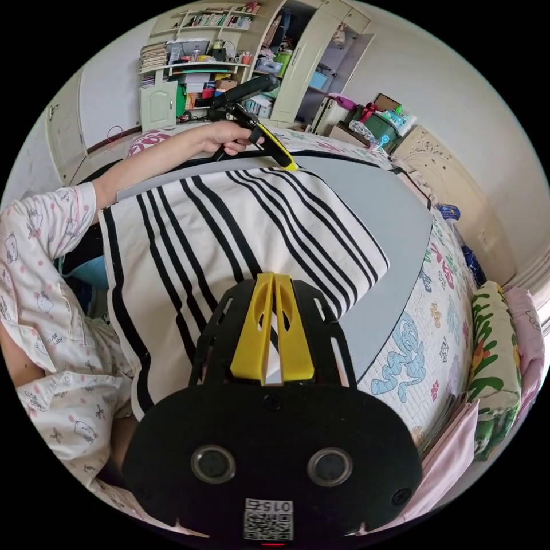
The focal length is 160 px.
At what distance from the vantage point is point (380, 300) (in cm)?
28.6

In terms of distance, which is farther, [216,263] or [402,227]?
[402,227]

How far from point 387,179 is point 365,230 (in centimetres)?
90.7

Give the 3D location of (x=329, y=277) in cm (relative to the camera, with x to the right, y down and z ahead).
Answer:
(8.7, -0.1, 23.8)

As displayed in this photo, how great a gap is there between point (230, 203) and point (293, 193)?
12.5cm

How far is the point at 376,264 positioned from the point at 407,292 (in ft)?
0.534

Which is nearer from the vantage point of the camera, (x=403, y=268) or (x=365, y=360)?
(x=365, y=360)

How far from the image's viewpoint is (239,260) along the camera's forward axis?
20.8 cm

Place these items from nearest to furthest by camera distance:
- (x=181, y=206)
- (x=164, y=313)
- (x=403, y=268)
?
(x=164, y=313) → (x=181, y=206) → (x=403, y=268)

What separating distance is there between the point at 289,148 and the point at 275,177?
1.167ft

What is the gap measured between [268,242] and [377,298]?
244 mm

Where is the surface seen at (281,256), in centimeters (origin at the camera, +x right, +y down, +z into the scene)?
(1.2, -3.2, 23.1)

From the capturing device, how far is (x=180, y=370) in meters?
0.140

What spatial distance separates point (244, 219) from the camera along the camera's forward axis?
236 millimetres

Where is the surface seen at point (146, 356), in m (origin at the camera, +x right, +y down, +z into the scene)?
(-0.141, 0.086, 0.136)

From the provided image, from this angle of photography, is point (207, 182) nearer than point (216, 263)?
No

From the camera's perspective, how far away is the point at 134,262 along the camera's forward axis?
0.559 feet

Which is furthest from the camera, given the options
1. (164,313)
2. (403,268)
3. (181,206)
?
(403,268)

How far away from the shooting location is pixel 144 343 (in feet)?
0.457

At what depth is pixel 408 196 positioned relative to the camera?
32.06 inches

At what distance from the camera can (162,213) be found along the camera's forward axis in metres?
0.216

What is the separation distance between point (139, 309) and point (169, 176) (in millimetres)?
292

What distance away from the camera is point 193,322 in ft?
0.538
